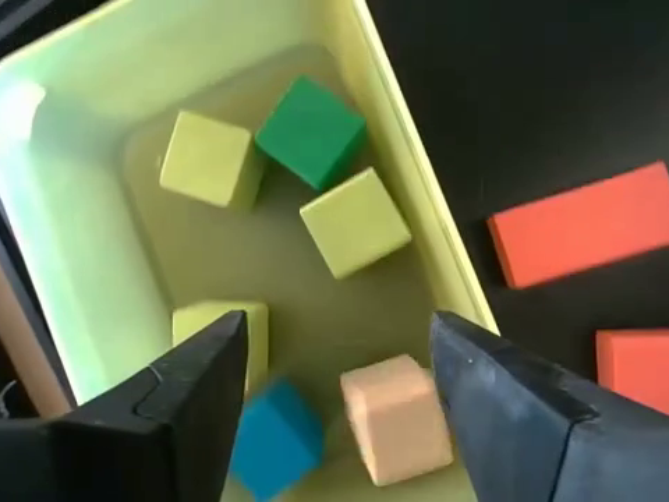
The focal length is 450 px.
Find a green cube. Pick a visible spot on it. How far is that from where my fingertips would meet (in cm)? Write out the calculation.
Where the fingertips would meet: pixel (344, 334), depth: about 11.0 cm
Green cube: pixel (312, 128), depth: about 15.6 cm
Forward = object depth - fingertip depth = 15.6 - 11.0 = 4.6 cm
Right of the fingertips: about -0.7 cm
Down from the fingertips: about -6.3 cm
Straight-line distance = sqrt(forward^2 + right^2 + down^2) = sqrt(4.6^2 + (-0.7)^2 + (-6.3)^2) = 7.8 cm
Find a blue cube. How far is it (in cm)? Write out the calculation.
Location: (275, 435)
Edge pixels: (234, 477), (313, 407)
Apparent size = sqrt((313 - 234)^2 + (477 - 407)^2) = 106 px
Real size: about 4.1 cm
Depth = focal length * real size / apparent size = 450 * 4.1 / 106 = 17.4 cm
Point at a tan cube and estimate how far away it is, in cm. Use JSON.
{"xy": [390, 420], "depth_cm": 14.6}
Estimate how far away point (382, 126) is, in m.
0.143
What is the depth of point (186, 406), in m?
0.062
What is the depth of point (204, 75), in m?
0.181
